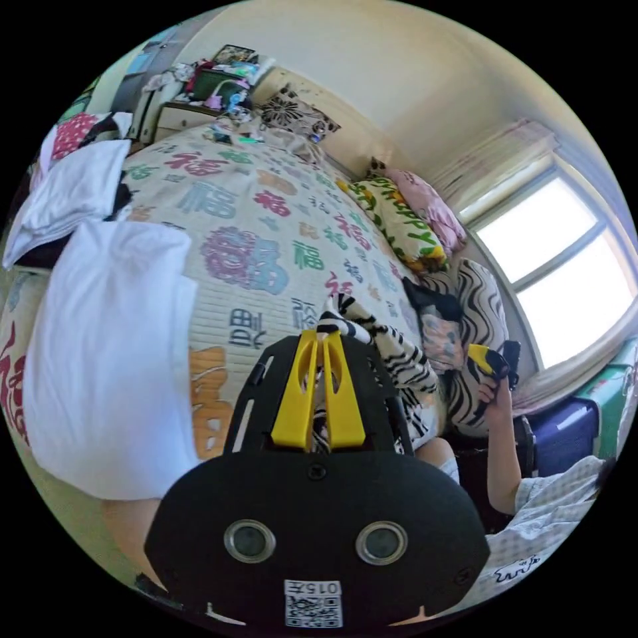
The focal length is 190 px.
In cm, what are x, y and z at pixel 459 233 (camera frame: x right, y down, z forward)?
(103.8, -68.6, 108.1)

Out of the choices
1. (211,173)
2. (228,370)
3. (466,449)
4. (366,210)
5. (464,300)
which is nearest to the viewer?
(228,370)

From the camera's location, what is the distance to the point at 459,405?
0.57 meters

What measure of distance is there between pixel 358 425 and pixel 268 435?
34 mm

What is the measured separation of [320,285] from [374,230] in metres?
0.81

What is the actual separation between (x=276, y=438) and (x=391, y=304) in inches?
26.16

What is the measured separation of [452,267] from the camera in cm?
113.2

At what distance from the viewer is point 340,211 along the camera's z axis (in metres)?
0.80

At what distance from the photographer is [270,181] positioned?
552mm

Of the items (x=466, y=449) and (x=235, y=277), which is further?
(x=466, y=449)

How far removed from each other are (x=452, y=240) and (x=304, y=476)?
5.038 ft

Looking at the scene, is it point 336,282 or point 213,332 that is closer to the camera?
point 213,332

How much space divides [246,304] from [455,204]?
1886 mm

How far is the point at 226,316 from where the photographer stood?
10.86 inches

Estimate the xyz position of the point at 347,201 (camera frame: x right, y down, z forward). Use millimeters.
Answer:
(155, -745, 979)

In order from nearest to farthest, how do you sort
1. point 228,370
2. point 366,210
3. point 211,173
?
1. point 228,370
2. point 211,173
3. point 366,210

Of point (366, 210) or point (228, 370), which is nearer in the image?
point (228, 370)

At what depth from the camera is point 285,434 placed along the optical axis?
0.202ft

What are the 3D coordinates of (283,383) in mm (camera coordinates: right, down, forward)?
(-17, 27, 82)

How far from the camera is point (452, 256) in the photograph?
1.19 meters

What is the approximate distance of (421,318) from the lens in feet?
2.55

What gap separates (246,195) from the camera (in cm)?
43.4

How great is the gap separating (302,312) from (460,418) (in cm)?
69.9
